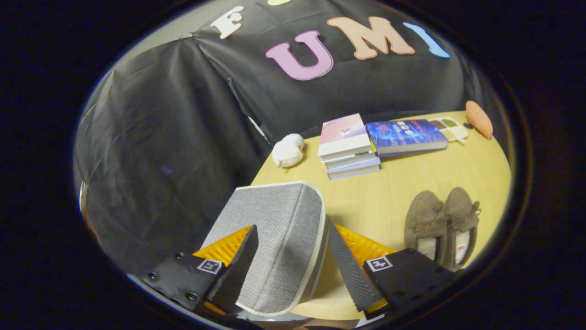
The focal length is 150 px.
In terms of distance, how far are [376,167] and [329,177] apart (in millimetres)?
153

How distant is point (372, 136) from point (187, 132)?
79.0 centimetres

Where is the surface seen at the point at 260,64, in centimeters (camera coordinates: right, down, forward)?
(-21.5, -71.5, 64.5)

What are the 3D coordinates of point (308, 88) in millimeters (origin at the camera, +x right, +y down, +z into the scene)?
(61, -525, 714)

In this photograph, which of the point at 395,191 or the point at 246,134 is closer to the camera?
the point at 395,191

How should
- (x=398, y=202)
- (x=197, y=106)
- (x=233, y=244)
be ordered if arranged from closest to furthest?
(x=233, y=244), (x=398, y=202), (x=197, y=106)

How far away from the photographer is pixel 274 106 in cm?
84.1

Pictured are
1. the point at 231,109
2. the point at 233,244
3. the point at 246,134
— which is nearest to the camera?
the point at 233,244

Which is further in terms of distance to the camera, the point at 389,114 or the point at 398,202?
the point at 389,114

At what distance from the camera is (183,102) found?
1.716ft

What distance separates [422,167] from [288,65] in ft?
2.726

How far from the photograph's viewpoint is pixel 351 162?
0.428 metres

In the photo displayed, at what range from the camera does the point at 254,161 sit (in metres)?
0.905

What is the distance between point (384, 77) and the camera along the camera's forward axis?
52.2 centimetres

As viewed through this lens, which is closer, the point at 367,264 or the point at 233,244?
the point at 367,264

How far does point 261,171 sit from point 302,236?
2.119ft

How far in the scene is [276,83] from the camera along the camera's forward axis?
28.65 inches

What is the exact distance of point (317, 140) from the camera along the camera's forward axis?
74.9 cm

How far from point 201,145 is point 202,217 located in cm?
40.3

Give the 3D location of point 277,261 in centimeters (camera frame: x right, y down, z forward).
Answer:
(-2.4, 12.4, 14.8)

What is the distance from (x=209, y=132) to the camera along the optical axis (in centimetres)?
66.8

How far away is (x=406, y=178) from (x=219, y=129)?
87.7 centimetres

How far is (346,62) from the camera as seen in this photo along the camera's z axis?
529 mm
